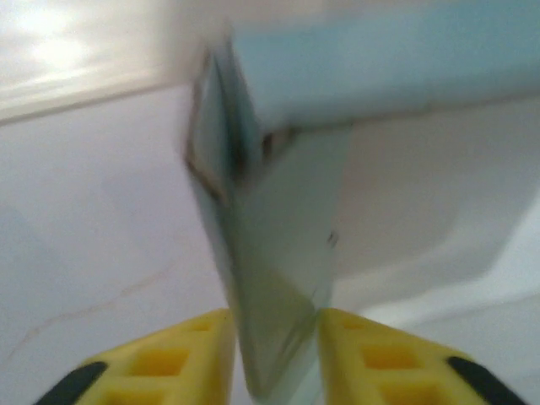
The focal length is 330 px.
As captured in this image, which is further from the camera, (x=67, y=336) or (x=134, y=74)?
(x=134, y=74)

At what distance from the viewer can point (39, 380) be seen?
5.88 inches

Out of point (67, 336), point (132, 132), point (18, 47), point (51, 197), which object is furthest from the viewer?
point (18, 47)

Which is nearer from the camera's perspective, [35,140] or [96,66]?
[35,140]

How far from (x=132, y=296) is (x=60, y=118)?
11.46 inches

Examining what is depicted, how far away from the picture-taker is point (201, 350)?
6.8cm

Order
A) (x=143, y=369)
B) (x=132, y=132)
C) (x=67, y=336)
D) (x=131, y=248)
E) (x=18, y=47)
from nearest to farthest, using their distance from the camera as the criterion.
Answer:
(x=143, y=369), (x=67, y=336), (x=131, y=248), (x=132, y=132), (x=18, y=47)

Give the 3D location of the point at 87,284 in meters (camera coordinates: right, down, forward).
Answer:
(-0.104, 0.047, 0.188)

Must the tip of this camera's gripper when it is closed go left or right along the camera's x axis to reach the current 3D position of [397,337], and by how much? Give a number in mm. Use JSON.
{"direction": "right", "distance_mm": 26}

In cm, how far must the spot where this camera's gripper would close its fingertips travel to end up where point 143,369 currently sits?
3.8

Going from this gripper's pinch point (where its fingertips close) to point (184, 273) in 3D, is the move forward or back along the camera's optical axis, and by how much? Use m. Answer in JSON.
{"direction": "forward", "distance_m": 0.092}

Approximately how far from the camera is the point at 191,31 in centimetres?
39.7

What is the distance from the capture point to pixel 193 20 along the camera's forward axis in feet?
1.28

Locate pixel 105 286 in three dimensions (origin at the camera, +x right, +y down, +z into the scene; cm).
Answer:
(-9.3, 4.7, 18.5)

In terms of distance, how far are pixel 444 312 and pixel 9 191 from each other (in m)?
0.32

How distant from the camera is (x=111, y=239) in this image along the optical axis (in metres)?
0.21

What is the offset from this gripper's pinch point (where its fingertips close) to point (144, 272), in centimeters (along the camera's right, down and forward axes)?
(-7.3, 0.6, 9.5)

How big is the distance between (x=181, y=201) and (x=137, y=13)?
268mm

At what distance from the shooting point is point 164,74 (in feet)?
1.37

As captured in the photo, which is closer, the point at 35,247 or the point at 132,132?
the point at 35,247

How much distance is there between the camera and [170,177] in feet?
0.84

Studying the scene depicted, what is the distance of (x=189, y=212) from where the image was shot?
0.22 meters

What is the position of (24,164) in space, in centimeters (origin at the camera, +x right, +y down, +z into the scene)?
(-22.6, -3.5, 30.2)

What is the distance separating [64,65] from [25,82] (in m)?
0.05

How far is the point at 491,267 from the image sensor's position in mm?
164

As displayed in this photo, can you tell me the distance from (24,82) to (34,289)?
1.011ft
